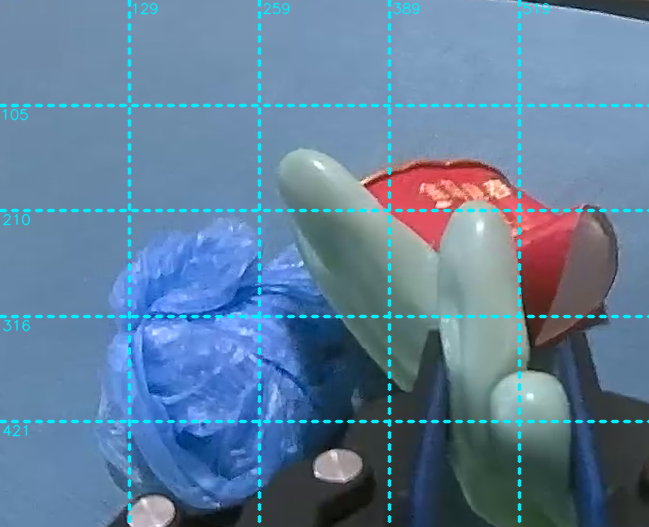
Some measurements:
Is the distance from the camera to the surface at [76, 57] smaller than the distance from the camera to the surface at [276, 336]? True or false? False
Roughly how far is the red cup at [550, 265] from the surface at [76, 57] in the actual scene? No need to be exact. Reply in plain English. The distance separating the red cup at [550, 265] and the surface at [76, 57] is roughly 40 cm.
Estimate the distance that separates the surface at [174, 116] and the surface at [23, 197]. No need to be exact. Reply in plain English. The distance from the surface at [174, 116] to the surface at [23, 197] is 10 cm.
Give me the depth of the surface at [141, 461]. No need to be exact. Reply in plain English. Seen from the camera, the surface at [141, 461] lies at a depth of 19 cm.
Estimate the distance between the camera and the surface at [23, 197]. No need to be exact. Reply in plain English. The surface at [23, 197] lies at roughly 31 cm from the camera.
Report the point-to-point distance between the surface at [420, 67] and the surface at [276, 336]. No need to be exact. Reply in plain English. A string stretched from the surface at [420, 67] to the surface at [276, 336] would measure 25 cm.
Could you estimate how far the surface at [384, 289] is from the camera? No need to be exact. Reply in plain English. From where the picture was taken, the surface at [384, 289] is about 13 cm away.
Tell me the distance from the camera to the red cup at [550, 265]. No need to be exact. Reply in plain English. The range from the camera to the red cup at [550, 265] is 18 cm.
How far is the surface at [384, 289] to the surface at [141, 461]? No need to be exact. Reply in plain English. A straight line from the surface at [384, 289] to the surface at [141, 461] would be 12 cm long.
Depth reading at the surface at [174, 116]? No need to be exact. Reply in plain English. The camera sees the surface at [174, 116] at a depth of 35 cm.
